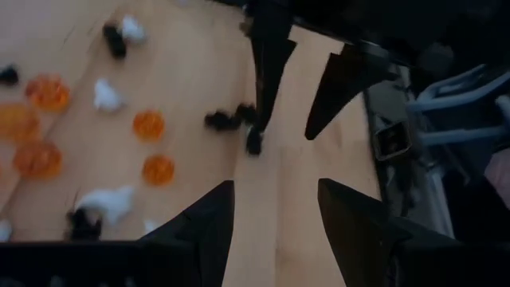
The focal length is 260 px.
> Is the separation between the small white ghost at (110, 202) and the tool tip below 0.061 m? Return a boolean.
false
